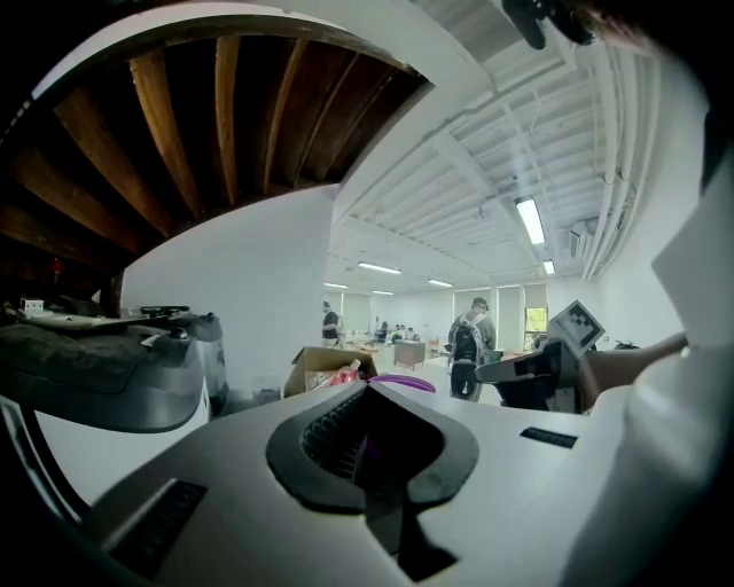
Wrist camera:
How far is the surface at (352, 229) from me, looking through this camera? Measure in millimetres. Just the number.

2466

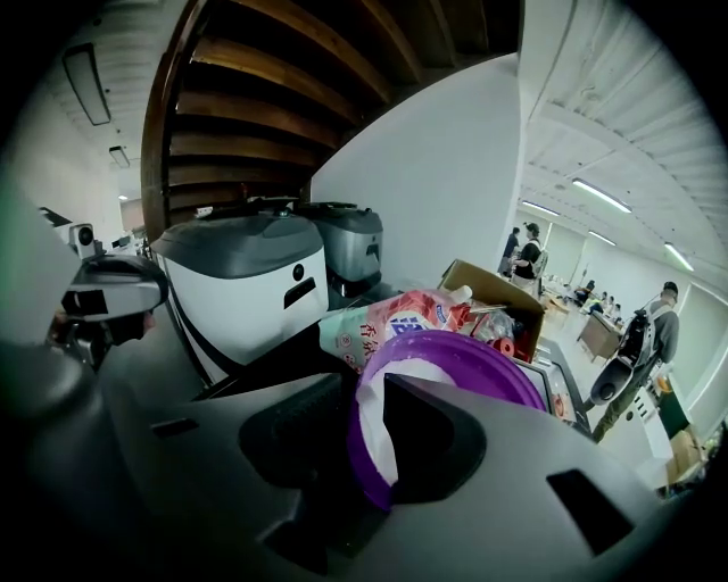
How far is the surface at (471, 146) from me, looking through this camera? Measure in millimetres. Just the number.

815

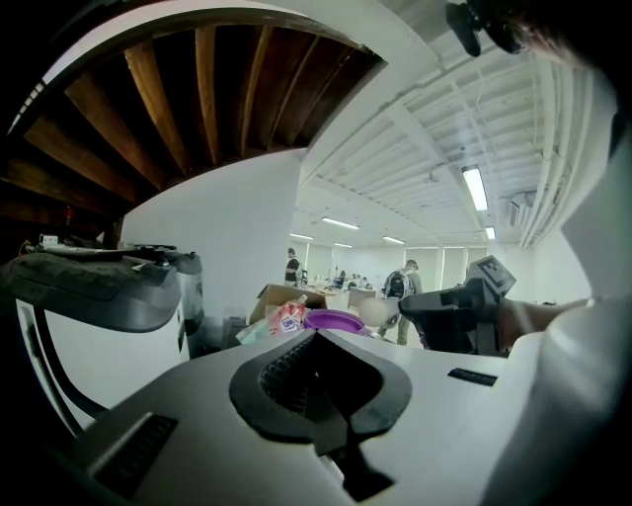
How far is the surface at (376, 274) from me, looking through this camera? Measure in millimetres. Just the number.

4727

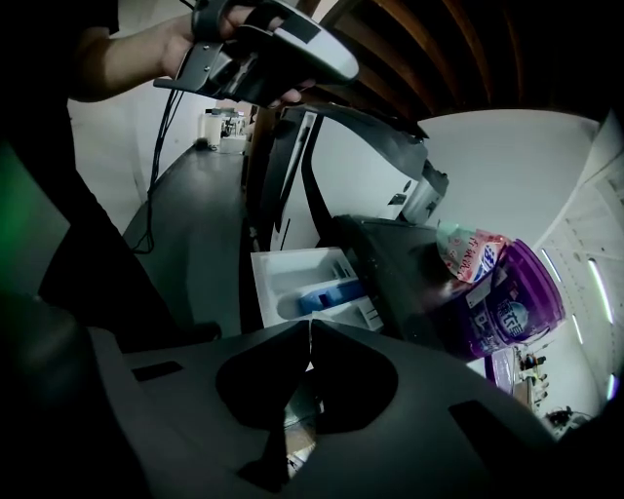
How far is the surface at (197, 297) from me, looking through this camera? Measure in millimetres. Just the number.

821

